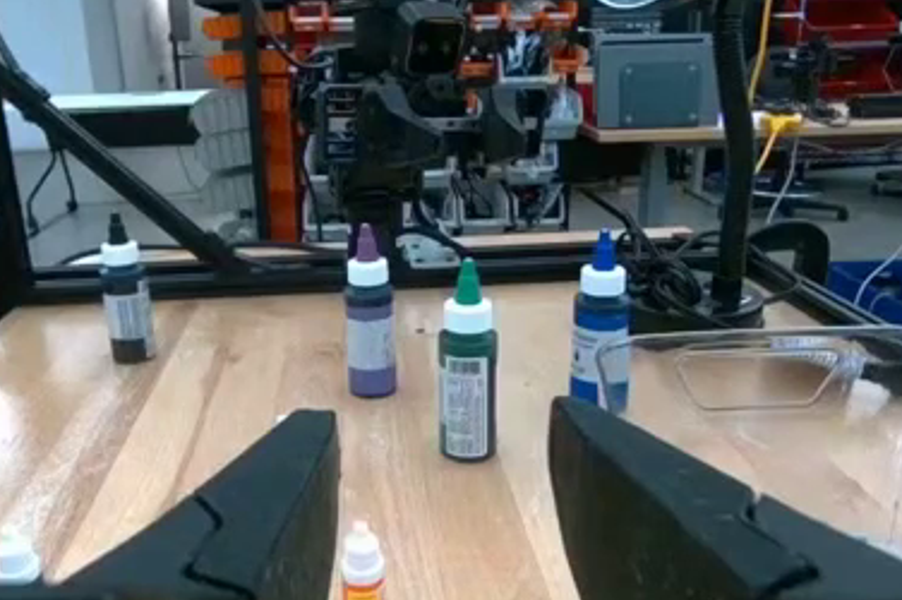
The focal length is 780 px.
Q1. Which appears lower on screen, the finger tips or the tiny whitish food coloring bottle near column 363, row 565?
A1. The tiny whitish food coloring bottle near column 363, row 565

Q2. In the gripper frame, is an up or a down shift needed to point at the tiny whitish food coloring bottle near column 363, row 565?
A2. Down

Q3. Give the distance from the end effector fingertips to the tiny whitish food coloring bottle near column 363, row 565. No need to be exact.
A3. About 24 centimetres

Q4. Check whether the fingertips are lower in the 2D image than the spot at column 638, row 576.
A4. No

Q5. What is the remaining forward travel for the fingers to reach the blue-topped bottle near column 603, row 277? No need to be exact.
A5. About 36 centimetres

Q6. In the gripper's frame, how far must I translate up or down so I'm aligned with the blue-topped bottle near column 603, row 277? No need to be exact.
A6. Down by 10 centimetres

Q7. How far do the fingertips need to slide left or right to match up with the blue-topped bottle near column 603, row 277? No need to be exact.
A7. Right by 13 centimetres

